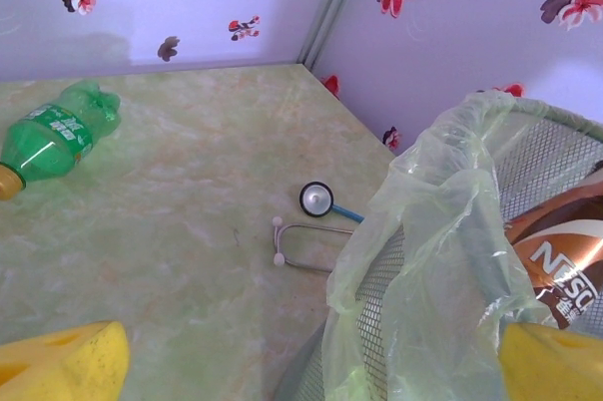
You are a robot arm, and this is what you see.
To line the green bottle up with the gripper, the robot's other arm would have to move it in this image to the right.
If the green bottle were picked up and set down at the stethoscope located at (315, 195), it would have traveled across the image to the right.
